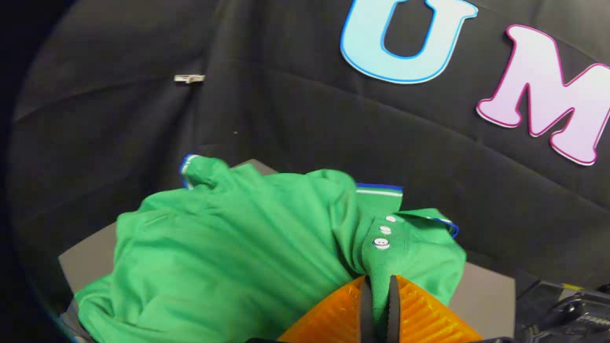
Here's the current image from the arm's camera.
Say the depth of the point at (429, 35). ~48.7 cm
Is the point at (571, 279) more remote from the camera than the grey tabletop at pixel (487, 300)? yes
Which has the lower depth value, the point at (336, 82) or the point at (501, 111)? the point at (501, 111)
please estimate depth for the point at (214, 57) ~80.5 cm
Less than 100 cm between the lens and the point at (450, 167)? yes
